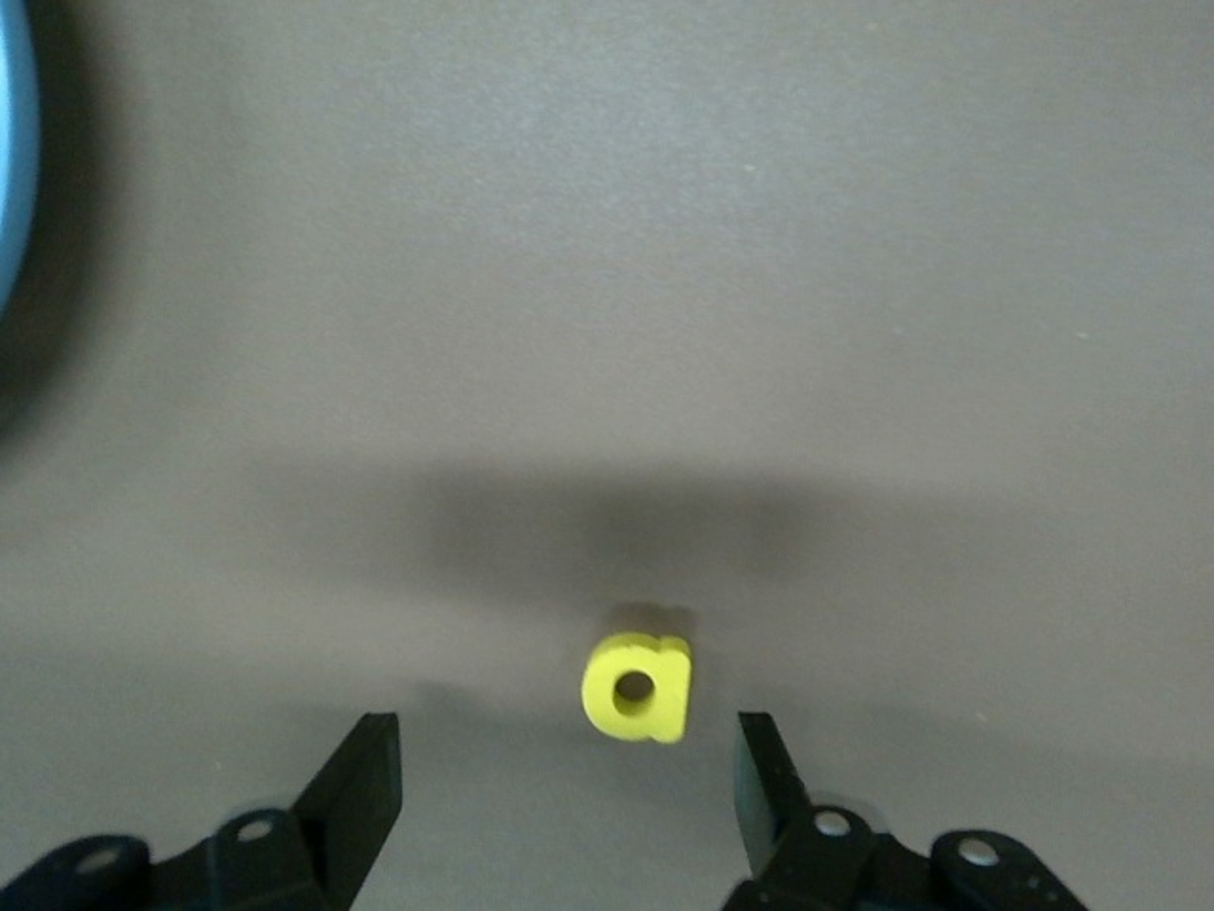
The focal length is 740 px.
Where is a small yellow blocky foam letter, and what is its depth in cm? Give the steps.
Location: (638, 674)
Edges: (582, 682), (688, 691)
Apparent span = √((688 − 582)² + (691 − 682)²) = 106 px
Actual span ≈ 2.5 cm
Depth = focal length × actual span / apparent span = 740 × 2.5 / 106 = 17.5 cm
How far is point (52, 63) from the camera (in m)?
0.16
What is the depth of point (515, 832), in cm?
19.1
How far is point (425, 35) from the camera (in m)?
0.15
